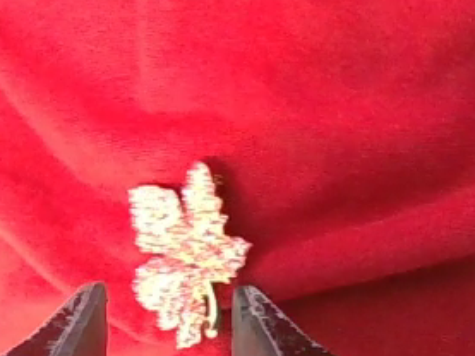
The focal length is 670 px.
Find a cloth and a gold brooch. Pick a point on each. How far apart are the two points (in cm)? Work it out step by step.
Cloth: pixel (424, 24), depth: about 11.0 cm
Gold brooch: pixel (179, 230), depth: about 15.8 cm
Difference in the image plane: about 5.3 cm
Depth difference = 15.8 - 11.0 = 4.8 cm
Total distance = sqrt(difference in the image plane^2 + depth difference^2) = sqrt(5.3^2 + 4.8^2) = 7.2 cm
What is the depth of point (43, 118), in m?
0.198
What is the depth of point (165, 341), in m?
0.178
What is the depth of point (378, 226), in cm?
12.1
